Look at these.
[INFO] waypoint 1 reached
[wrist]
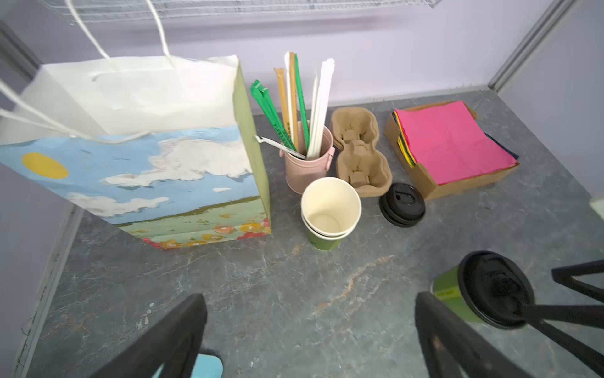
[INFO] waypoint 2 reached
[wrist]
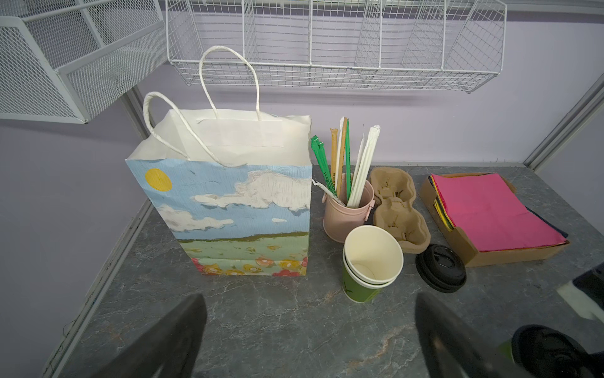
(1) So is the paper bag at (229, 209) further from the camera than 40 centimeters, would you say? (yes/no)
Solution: No.
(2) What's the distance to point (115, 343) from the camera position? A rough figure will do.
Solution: Approx. 34 centimeters.
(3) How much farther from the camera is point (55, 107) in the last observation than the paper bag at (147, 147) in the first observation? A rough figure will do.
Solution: 5 centimeters.
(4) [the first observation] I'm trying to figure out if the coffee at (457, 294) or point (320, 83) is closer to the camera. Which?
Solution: The coffee at (457, 294).
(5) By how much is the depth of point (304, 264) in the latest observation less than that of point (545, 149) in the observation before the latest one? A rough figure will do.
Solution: 16 centimeters.
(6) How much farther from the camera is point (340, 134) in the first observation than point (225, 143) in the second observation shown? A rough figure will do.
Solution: 16 centimeters.
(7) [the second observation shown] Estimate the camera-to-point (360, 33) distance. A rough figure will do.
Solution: Approx. 46 centimeters.
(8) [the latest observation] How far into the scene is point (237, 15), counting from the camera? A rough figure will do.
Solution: Approx. 43 centimeters.
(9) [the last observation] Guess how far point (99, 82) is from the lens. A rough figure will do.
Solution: Approx. 27 centimeters.
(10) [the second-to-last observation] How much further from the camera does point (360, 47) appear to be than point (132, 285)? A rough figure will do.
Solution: Approx. 17 centimeters.
